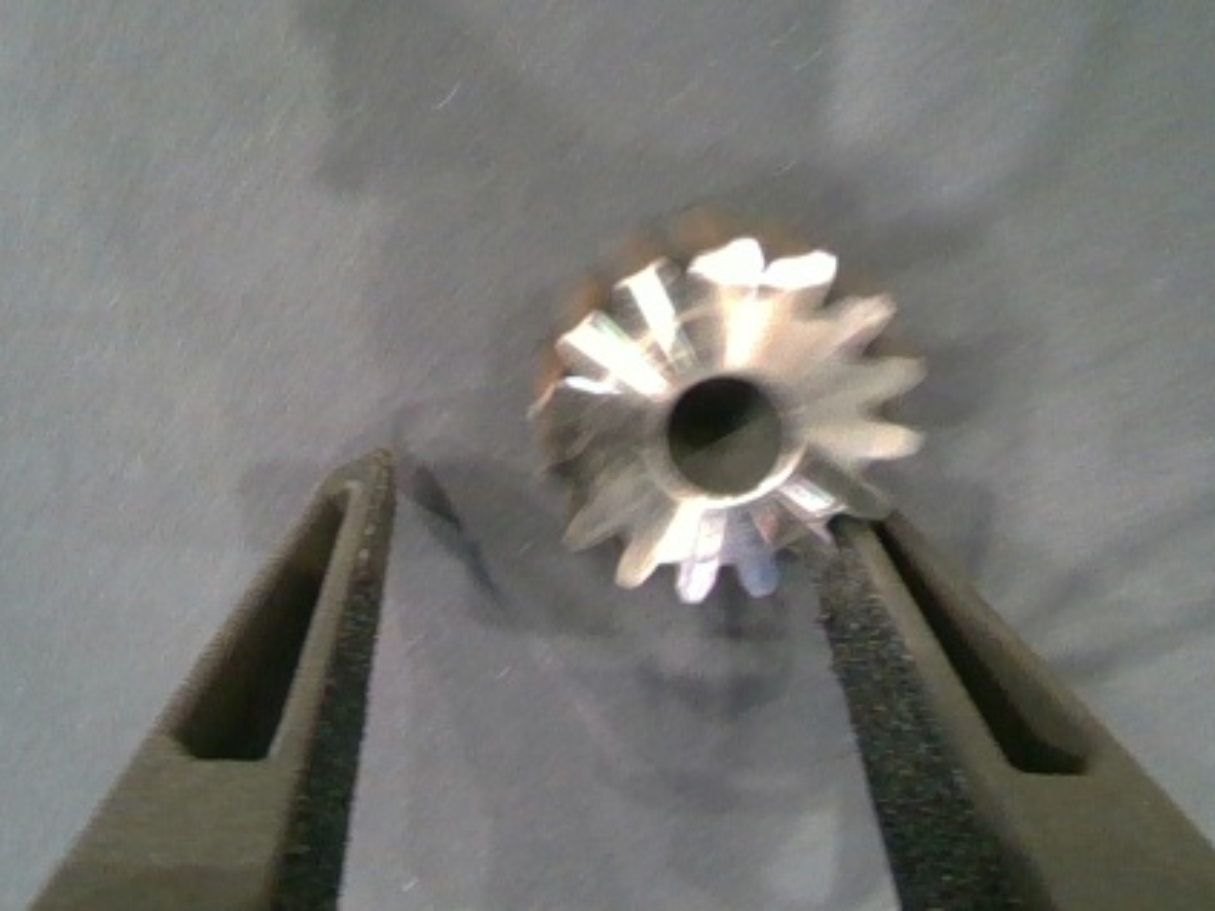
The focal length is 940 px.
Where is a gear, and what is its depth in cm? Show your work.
Position in the image: (713, 432)
Edge pixels: (557, 470), (919, 366)
Span in pixels = √((919 − 557)² + (470 − 366)²) = 377 px
Real span ≈ 4.5 cm
Distance from the camera = focal length × real span ÷ span in pixels = 940 × 4.5 ÷ 377 = 11.2 cm
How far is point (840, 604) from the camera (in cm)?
10.8
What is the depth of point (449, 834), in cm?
16.5
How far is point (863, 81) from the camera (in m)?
0.110
